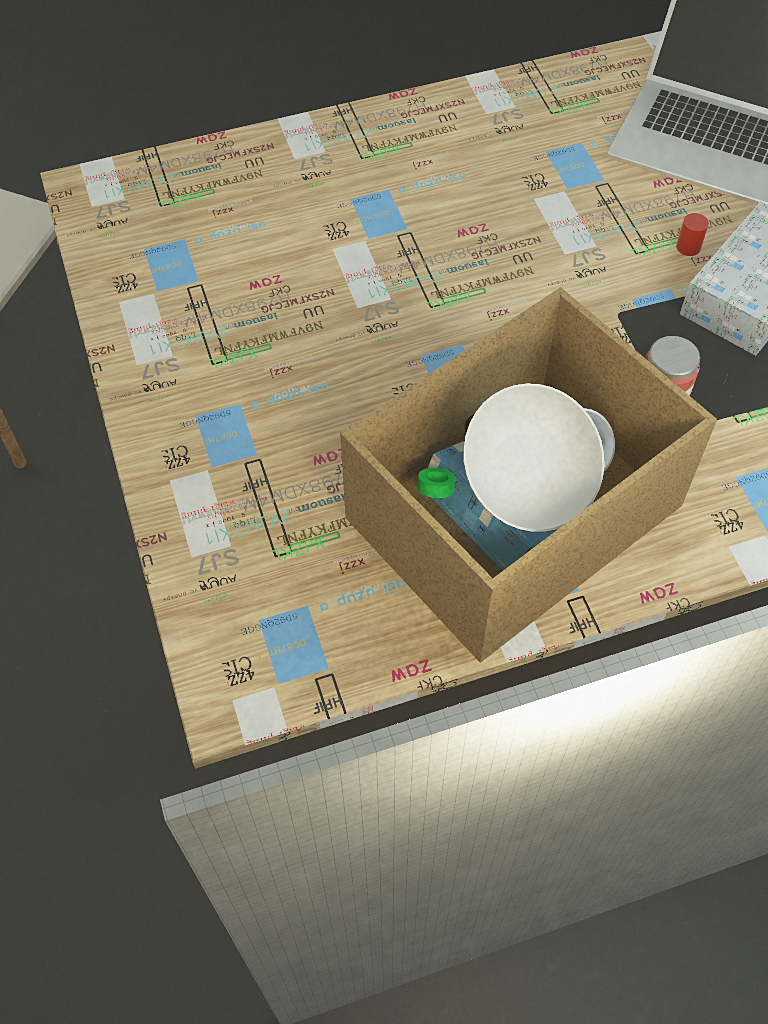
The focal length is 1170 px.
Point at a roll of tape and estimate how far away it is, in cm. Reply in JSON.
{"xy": [436, 482], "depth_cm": 163.5}
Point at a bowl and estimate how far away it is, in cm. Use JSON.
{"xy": [533, 457], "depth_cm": 159.5}
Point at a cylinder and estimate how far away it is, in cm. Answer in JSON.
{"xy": [692, 234], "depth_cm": 195.4}
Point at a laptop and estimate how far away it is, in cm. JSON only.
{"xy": [705, 100], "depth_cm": 218.1}
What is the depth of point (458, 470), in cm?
166.8
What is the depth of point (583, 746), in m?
1.263
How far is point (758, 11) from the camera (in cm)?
210.0
